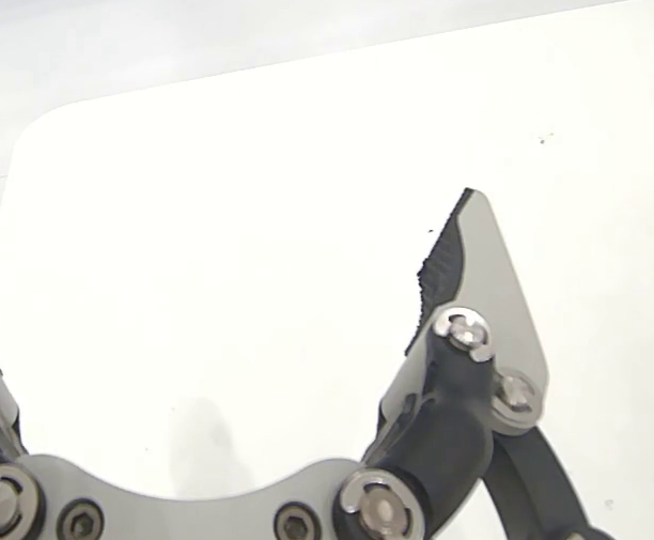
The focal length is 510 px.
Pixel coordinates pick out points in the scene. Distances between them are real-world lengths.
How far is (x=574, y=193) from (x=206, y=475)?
0.897 feet

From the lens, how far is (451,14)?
1592 millimetres

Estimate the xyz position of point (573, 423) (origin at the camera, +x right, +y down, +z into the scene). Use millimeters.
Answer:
(111, 69, 284)

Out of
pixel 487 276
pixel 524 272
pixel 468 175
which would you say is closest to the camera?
pixel 487 276

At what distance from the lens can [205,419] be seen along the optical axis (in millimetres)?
274

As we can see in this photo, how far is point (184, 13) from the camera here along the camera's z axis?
157.9 cm

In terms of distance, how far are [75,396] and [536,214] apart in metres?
0.292

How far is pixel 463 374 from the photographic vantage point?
0.093 meters

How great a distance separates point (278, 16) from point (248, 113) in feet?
4.530

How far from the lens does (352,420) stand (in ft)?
0.915

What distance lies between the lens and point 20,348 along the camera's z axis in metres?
0.284

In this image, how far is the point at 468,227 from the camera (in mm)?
118

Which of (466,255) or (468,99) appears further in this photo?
(468,99)

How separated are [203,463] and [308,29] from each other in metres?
1.532

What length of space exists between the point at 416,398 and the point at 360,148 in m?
0.299

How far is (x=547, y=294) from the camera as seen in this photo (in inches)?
12.60

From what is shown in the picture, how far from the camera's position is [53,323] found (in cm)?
29.3

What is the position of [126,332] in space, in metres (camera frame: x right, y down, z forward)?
(-0.115, 0.039, 0.294)

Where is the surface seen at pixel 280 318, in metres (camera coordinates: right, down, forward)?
(-0.026, 0.027, 0.304)

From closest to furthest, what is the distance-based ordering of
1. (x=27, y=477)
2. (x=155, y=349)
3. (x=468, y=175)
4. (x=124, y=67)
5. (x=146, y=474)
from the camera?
(x=27, y=477)
(x=146, y=474)
(x=155, y=349)
(x=468, y=175)
(x=124, y=67)

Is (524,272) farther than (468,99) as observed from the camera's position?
No

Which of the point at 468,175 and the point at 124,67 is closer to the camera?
the point at 468,175

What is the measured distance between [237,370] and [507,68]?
31.0 cm
